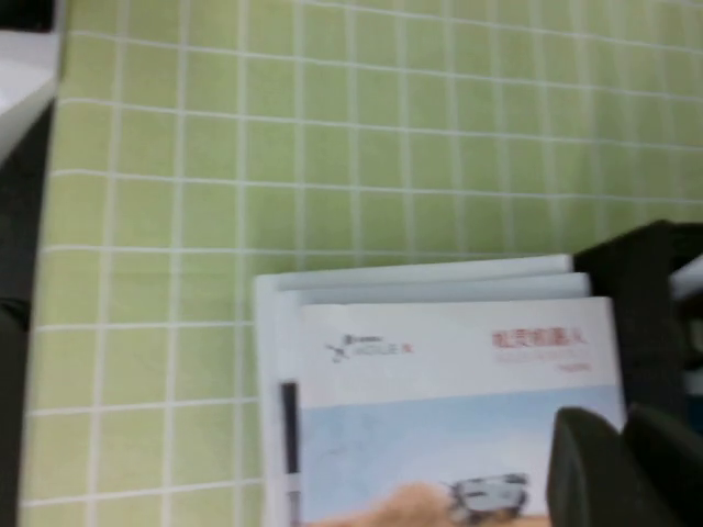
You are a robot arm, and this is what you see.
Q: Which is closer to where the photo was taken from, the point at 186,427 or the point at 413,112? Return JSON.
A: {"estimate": "point at 186,427"}
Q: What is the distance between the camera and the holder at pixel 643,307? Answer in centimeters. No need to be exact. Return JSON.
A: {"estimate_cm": 43}
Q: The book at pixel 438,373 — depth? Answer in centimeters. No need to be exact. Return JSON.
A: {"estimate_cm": 41}
